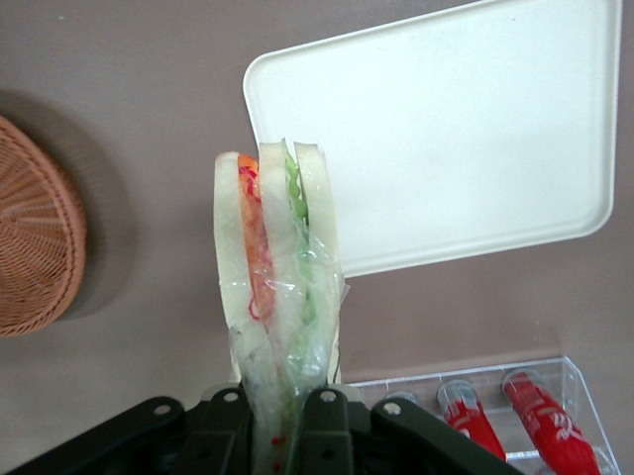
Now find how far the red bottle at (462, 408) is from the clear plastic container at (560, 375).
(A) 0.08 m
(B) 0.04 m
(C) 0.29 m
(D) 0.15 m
(D) 0.15 m
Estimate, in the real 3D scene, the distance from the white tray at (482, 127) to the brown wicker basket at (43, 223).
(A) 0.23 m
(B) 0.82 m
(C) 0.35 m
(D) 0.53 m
(D) 0.53 m
